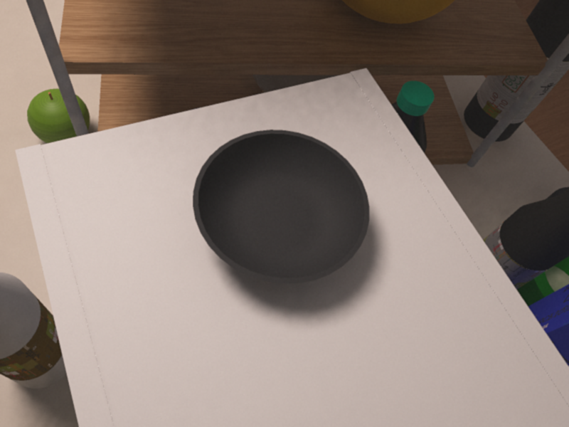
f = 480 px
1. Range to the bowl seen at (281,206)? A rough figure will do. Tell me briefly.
That's 289 mm.
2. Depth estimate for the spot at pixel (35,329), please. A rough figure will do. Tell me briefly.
About 359 mm from the camera.
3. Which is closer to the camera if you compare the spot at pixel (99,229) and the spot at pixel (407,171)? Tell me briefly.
The spot at pixel (99,229) is in front.
